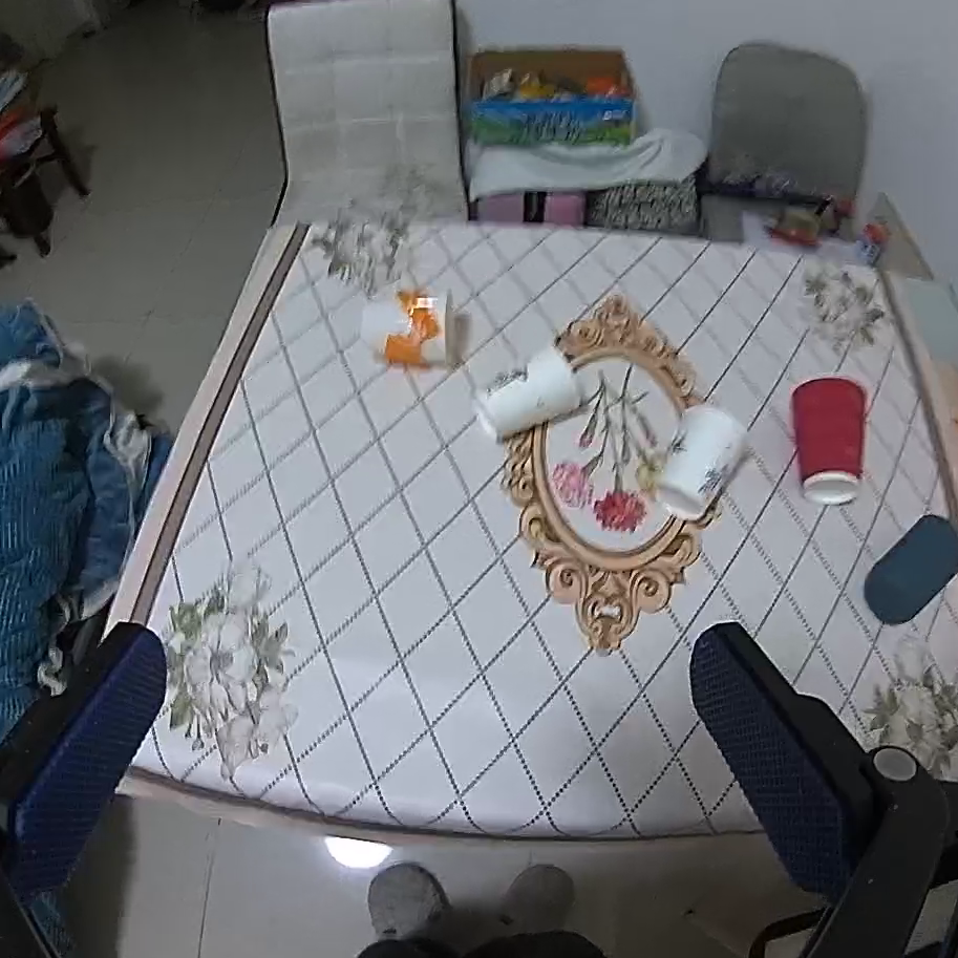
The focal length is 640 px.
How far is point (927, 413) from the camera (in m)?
0.632
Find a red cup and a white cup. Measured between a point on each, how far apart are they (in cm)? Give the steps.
Red cup: pixel (830, 440), depth ≈ 55.3 cm
White cup: pixel (528, 392), depth ≈ 61.2 cm
Difference in the image plane ≈ 31.0 cm
Depth difference = 61.2 - 55.3 = 5.9 cm
Total distance = sqrt(difference in the image plane^2 + depth difference^2) = sqrt(31.0^2 + 5.9^2) = 31.6 cm
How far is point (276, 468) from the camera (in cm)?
64.9
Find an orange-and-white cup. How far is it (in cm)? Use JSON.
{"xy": [416, 342], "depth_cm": 66.4}
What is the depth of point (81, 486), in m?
1.022
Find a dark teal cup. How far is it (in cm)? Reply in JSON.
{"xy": [914, 581], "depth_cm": 46.8}
